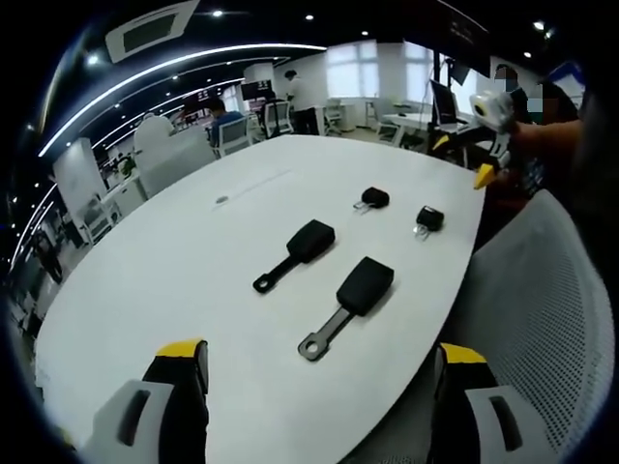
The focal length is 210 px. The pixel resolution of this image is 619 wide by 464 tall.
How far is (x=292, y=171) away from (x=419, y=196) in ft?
1.206

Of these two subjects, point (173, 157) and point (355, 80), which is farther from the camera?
point (355, 80)

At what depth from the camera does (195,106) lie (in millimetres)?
2973

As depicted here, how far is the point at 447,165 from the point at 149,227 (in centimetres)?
100.1

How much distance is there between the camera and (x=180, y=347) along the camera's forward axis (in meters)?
0.076

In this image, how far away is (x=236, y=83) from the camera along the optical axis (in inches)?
152.39

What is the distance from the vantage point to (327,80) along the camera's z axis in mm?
3739

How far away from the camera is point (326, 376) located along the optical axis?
0.191 m

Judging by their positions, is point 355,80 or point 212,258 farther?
point 355,80

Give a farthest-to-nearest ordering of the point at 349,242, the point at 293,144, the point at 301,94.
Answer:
the point at 301,94, the point at 293,144, the point at 349,242

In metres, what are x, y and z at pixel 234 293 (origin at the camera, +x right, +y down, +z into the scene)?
(-0.125, 0.073, 0.285)

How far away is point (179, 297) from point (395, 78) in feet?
16.127

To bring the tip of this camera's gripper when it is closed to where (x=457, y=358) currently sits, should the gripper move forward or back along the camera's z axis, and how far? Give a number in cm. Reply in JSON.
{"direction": "back", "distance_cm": 4.5}

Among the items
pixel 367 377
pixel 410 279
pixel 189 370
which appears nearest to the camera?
pixel 189 370

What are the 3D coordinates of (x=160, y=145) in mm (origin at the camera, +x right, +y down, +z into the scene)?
(-879, -554, 787)

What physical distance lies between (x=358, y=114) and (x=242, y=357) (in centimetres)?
477.1

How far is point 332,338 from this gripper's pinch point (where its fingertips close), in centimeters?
12.1

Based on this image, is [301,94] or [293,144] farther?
[301,94]

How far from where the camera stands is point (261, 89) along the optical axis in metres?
2.842

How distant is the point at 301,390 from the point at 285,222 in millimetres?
299

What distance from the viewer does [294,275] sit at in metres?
0.300

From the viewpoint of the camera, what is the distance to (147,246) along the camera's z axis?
40.6 centimetres

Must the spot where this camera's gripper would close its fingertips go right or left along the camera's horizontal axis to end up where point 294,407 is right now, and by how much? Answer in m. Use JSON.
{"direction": "left", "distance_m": 0.028}

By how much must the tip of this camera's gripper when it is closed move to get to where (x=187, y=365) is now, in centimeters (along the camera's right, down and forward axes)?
(-6.1, -0.5, -5.1)

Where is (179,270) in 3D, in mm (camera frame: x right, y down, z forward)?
(-269, 49, 331)

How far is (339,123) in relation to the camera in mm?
3838

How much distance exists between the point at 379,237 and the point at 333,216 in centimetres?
10.4
